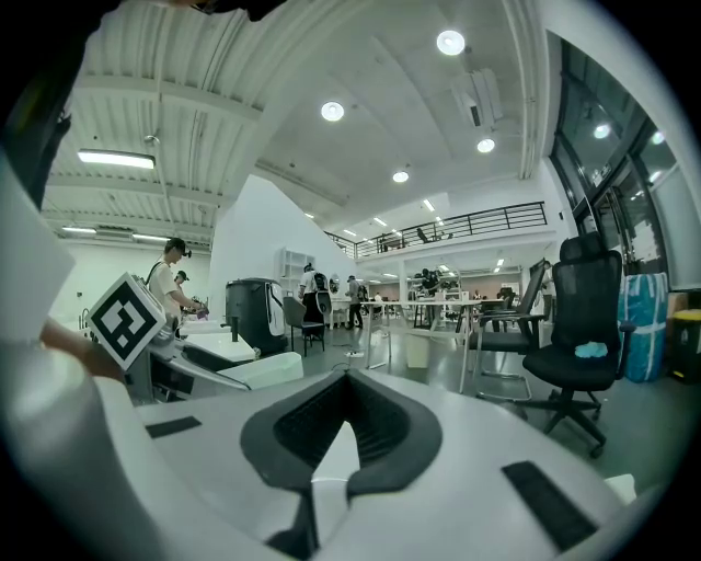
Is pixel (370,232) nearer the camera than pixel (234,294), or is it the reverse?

pixel (234,294)

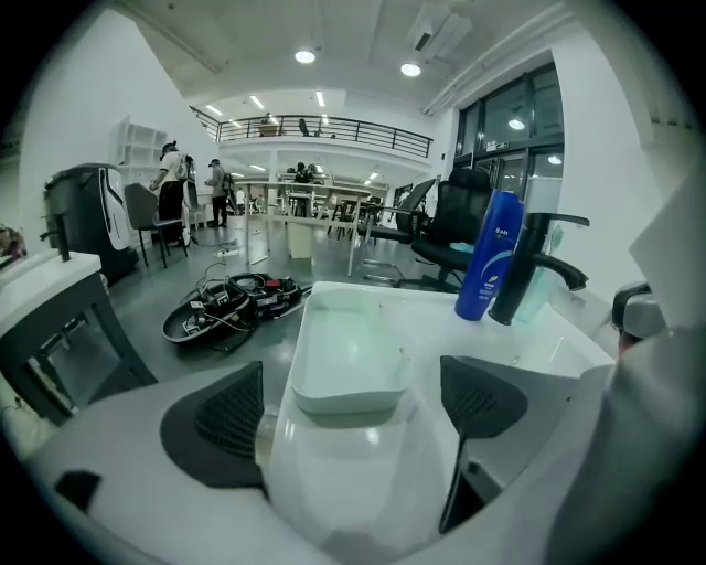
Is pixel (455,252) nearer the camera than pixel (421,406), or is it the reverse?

pixel (421,406)

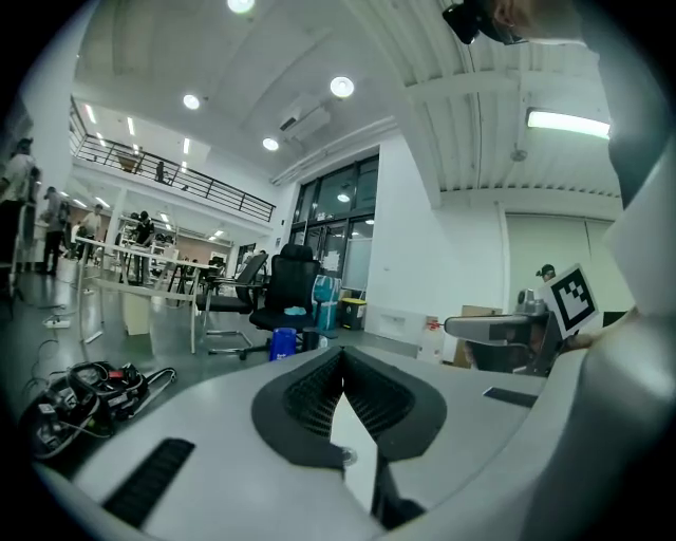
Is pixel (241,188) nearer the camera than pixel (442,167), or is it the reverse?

pixel (442,167)

